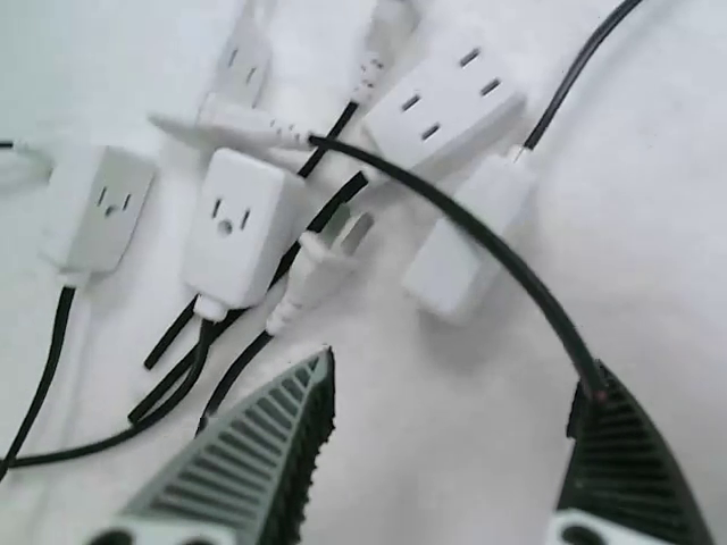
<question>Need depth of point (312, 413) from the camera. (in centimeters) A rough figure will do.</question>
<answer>11</answer>
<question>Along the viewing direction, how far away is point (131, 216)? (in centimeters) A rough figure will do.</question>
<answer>18</answer>
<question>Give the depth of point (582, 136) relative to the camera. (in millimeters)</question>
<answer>150</answer>
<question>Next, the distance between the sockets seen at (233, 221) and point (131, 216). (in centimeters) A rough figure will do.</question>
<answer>5</answer>
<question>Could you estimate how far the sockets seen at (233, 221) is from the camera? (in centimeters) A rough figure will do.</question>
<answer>16</answer>
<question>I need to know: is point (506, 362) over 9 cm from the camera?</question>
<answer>Yes</answer>
